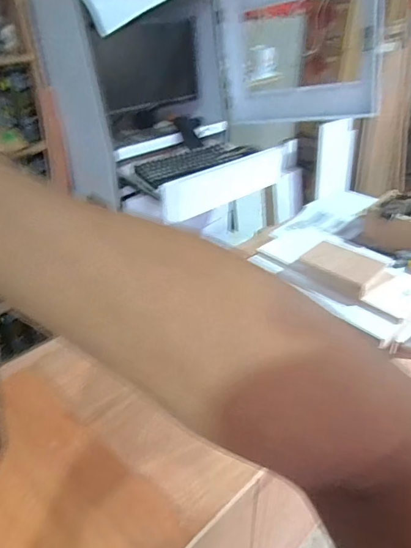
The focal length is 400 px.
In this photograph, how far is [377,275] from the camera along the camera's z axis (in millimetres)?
1150

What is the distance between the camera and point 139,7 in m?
1.216

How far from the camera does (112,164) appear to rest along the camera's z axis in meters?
1.288

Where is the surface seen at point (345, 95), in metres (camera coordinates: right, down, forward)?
(0.474, -0.604, 1.369)

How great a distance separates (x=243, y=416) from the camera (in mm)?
170

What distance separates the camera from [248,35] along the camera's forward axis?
235.2cm

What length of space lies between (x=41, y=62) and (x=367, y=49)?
1.060 metres

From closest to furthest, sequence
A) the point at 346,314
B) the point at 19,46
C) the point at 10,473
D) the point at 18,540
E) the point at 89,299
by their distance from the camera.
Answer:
the point at 89,299 < the point at 18,540 < the point at 10,473 < the point at 346,314 < the point at 19,46

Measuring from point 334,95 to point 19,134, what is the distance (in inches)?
43.00

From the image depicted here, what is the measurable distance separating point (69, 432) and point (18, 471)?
11.6 cm

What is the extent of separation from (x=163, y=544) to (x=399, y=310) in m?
0.804

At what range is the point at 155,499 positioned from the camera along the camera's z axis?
0.703 meters

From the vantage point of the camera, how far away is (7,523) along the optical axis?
2.119 feet

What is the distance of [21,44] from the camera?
1.308 meters

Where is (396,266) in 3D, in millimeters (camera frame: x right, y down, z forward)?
(587, -23, 1241)

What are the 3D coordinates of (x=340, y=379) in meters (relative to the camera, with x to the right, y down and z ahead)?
(0.056, 0.044, 0.168)

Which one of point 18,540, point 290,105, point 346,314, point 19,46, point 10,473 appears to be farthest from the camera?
point 290,105

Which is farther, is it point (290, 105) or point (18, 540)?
point (290, 105)

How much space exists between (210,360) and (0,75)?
1489 mm

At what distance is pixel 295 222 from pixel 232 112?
19.30 inches

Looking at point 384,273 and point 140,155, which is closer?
point 384,273

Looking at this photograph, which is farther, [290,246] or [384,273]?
[290,246]

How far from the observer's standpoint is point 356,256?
1245 mm
